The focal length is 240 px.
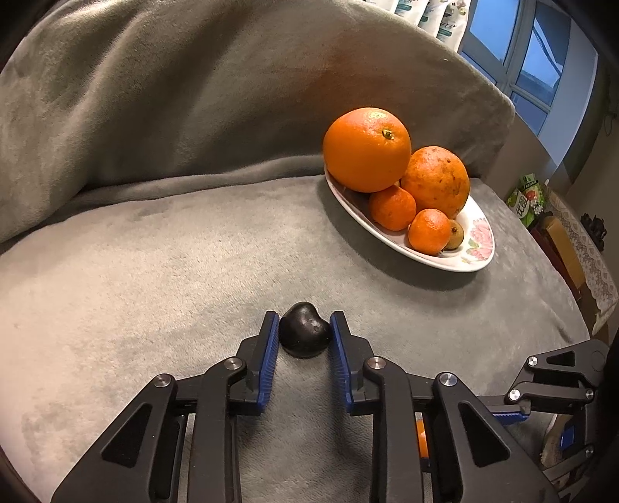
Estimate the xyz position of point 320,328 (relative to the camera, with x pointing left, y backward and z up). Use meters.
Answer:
(-0.007, -0.112, -0.035)

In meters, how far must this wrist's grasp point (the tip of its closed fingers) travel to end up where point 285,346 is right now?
0.021

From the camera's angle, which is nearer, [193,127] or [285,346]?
[285,346]

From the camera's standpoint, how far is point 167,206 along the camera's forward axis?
16.7 cm

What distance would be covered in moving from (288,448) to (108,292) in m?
0.137

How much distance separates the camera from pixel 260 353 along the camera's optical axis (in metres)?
0.087

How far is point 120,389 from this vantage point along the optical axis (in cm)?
8.1

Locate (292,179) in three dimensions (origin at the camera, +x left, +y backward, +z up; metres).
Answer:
(0.012, -0.218, 0.074)

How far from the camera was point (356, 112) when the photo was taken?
0.444ft

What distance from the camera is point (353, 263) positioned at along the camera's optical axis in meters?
0.165

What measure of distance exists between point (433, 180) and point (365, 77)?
0.113 m

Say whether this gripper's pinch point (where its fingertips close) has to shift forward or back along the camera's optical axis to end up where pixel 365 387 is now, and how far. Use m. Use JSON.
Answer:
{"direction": "back", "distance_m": 0.060}

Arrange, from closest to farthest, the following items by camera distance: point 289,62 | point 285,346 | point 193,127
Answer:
1. point 285,346
2. point 289,62
3. point 193,127

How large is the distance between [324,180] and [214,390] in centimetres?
20.5

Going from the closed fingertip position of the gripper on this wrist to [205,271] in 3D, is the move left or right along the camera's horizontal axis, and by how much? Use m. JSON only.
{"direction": "left", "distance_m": 0.061}

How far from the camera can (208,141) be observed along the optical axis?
17.5cm

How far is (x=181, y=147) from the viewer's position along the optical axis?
0.558ft

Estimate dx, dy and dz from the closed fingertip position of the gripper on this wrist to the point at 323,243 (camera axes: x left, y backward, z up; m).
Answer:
(-0.014, -0.041, 0.044)

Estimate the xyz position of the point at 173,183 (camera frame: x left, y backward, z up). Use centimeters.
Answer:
(11.7, -18.3, 6.6)

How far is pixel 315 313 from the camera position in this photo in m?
0.118

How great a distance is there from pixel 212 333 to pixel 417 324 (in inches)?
4.99

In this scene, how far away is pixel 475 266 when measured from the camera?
145mm

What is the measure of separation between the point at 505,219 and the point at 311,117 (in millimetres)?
340

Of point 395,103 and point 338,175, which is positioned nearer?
point 338,175

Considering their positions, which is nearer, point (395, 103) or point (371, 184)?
point (371, 184)

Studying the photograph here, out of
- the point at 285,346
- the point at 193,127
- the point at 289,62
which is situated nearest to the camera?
the point at 285,346
